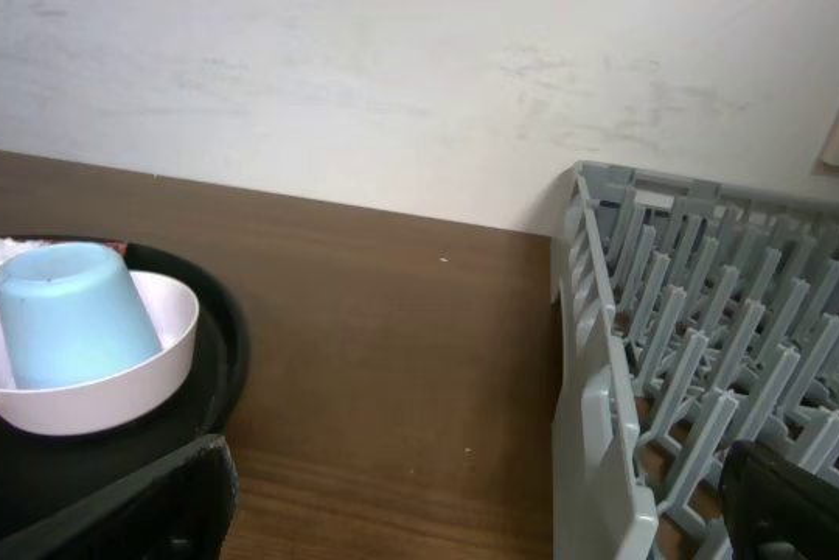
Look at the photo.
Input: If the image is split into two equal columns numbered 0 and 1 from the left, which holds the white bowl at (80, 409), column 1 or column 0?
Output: column 0
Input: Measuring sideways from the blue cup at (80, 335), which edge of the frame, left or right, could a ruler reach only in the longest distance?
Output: right
